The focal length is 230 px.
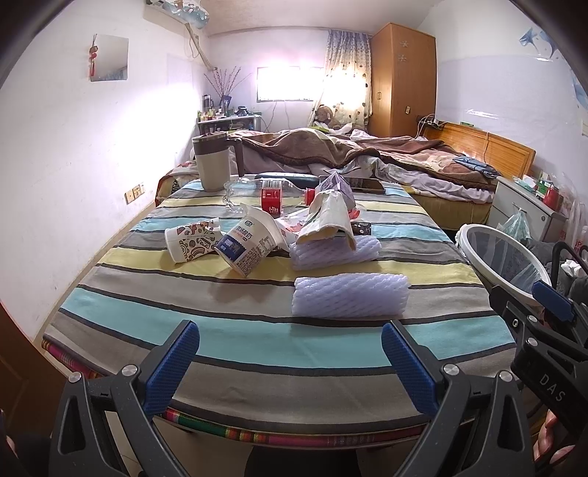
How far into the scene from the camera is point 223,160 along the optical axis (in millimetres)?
468

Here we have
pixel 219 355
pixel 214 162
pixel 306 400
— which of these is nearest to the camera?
pixel 306 400

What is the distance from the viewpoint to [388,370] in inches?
6.11

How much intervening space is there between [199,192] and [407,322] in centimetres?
49.1

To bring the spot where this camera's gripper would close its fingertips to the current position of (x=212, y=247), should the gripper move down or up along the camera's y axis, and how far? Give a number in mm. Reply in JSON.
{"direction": "up", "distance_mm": 47}

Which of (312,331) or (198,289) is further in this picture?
(198,289)

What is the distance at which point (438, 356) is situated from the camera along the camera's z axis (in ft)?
0.52

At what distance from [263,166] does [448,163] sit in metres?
1.10

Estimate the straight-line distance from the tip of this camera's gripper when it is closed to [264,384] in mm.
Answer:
67

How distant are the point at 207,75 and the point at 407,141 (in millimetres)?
2542

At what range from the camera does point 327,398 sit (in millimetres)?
140

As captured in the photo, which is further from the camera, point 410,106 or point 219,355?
point 410,106

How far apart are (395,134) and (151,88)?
238.4 centimetres

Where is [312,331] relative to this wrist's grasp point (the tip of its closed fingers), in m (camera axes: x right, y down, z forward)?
(0.018, 0.031, 0.061)

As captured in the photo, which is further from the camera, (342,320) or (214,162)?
(214,162)

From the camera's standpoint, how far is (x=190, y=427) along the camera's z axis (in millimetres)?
115

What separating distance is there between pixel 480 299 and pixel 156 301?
0.39 metres

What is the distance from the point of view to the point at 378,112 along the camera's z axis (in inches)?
84.05

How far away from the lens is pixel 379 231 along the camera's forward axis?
1.112ft

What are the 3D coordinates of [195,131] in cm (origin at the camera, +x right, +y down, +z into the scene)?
(-114.0, -149.0, 219.9)

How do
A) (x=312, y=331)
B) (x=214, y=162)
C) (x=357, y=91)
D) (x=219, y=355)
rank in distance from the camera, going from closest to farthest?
1. (x=219, y=355)
2. (x=312, y=331)
3. (x=214, y=162)
4. (x=357, y=91)

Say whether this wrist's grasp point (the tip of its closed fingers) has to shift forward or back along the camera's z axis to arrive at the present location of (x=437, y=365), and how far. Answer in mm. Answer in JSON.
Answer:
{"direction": "back", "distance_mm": 64}

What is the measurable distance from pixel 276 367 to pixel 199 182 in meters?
0.54

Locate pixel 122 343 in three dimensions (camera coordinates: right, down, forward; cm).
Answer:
(-16.5, 8.4, 16.4)

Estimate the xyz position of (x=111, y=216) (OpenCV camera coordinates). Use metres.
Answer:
(-1.203, -0.272, 1.135)

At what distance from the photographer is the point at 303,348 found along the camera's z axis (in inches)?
6.98

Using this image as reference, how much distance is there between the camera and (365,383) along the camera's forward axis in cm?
14.8
